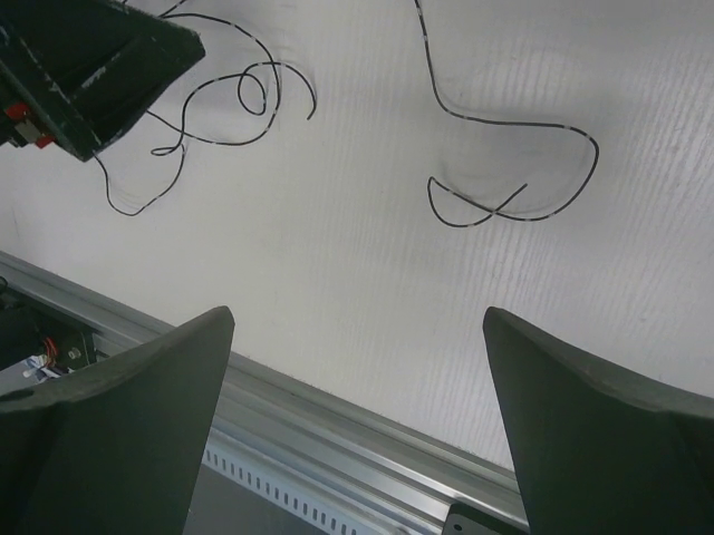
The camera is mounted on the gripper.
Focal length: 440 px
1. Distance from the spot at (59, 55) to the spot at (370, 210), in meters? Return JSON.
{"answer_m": 0.171}
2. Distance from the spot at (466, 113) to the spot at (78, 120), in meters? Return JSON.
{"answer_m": 0.183}
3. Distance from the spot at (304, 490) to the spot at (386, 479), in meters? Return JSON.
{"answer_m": 0.097}
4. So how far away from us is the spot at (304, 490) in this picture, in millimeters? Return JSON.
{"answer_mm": 407}
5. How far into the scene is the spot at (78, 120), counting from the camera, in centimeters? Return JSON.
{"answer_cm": 17.6}
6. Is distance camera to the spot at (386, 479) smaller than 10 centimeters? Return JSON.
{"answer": false}
